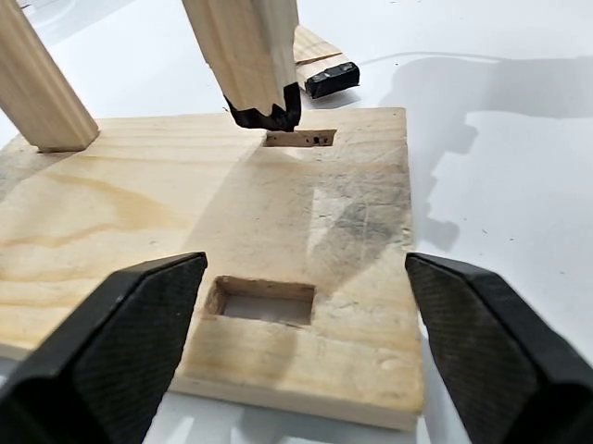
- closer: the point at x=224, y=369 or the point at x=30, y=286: the point at x=224, y=369
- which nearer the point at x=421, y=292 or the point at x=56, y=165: the point at x=421, y=292
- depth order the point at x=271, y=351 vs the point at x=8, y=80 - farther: the point at x=8, y=80
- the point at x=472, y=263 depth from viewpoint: 4.8 inches
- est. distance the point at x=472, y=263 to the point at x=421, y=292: 2.0 inches
